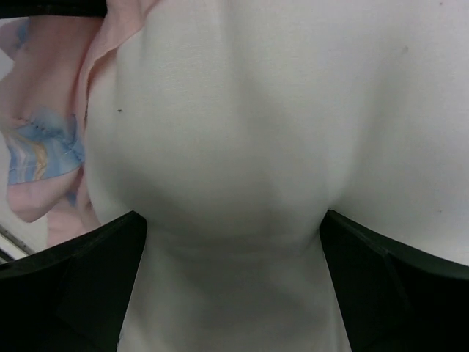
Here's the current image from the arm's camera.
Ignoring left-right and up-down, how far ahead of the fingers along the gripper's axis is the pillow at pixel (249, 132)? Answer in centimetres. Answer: 1 cm
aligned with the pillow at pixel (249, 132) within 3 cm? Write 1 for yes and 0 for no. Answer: 0
